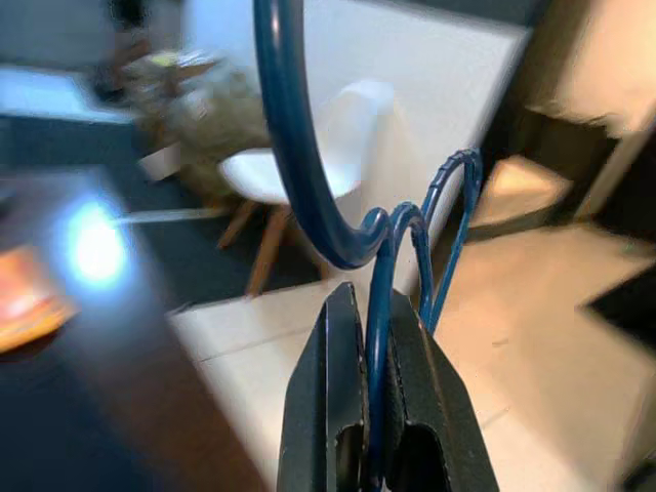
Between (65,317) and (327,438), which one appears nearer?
(327,438)

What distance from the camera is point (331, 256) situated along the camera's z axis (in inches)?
2.61

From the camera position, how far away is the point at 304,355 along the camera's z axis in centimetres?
8.0

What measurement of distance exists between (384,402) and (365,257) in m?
0.028

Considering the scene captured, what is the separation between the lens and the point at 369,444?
0.241 ft

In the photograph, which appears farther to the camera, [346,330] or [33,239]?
[33,239]

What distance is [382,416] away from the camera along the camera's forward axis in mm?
75

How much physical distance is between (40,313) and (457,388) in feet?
1.156

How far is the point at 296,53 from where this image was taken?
62 mm

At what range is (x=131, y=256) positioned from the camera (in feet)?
1.405

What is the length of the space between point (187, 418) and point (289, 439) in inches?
10.07

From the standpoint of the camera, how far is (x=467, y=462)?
2.41 inches

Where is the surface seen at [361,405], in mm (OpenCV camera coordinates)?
(5, 28, 68)

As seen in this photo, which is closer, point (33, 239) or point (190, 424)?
point (190, 424)

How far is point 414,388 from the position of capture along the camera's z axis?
0.231 ft

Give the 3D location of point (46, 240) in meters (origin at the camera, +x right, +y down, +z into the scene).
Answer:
(-0.293, 0.004, 0.415)

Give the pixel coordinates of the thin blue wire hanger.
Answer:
(309,196)

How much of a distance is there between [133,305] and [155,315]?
0.075 feet
